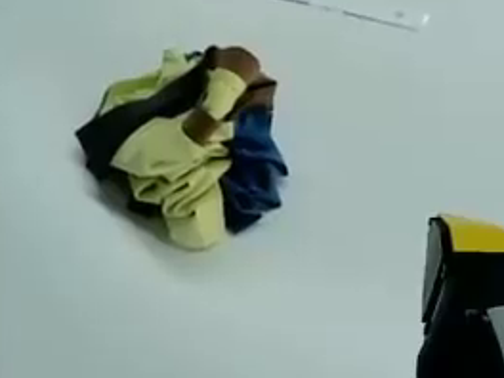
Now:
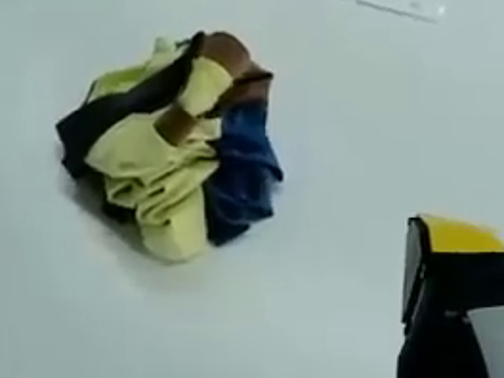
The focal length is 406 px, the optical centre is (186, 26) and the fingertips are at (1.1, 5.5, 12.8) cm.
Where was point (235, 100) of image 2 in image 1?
[245, 105]
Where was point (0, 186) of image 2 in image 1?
[25, 188]
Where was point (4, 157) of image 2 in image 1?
[24, 161]
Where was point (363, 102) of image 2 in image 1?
[357, 105]
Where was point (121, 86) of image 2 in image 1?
[138, 94]
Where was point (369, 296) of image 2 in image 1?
[385, 284]
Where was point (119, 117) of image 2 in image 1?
[141, 122]
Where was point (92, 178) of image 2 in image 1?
[117, 178]
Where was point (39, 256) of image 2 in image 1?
[70, 252]
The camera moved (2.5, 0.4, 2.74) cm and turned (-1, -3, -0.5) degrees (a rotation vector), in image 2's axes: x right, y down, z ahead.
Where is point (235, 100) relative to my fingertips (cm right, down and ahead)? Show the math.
Same point in image 1: (245, 105)
Lens distortion: small
Without the rotation = (245, 105) rotated by (1, 3, 0.5) degrees = (266, 99)
Shift in x = 266 − 235 = 31 px
Pixels from centre = 266 − 186 = 80 px
Depth = (focal length × move right − pixels from centre × move ahead) ÷ shift = (406 × 2.5 − 80 × 2.74) ÷ 31 = (1015 − 219.2) ÷ 31 = 795.8 ÷ 31 = 25.7 cm
Right of the camera = (x − centre x) × depth ÷ focal length = (235 − 186) × 25.7 ÷ 406 = 3.1 cm
Down from the camera = (y − centre y) × depth ÷ focal length = (100 − 26) × 25.7 ÷ 406 = 4.7 cm
From the fingertips = (right, down, depth) − fingertips = (3.1, 4.7, 25.7) − (1.1, 5.5, 12.8) = (2.0, -0.8, 12.9) cm
Between the fingers? no
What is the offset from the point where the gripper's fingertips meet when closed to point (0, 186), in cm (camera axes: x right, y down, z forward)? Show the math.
Same point in image 1: (25, 188)
Lens distortion: too large to triangulate
Depth by eye ≈ 27.2 cm
Right of the camera ≈ -14.3 cm
Down from the camera ≈ 12.3 cm
From the fingertips = (right, down, depth) − fingertips = (-14.3, 12.3, 27.2) − (1.1, 5.5, 12.8) = (-15.4, 6.8, 14.4) cm
Between the fingers? no
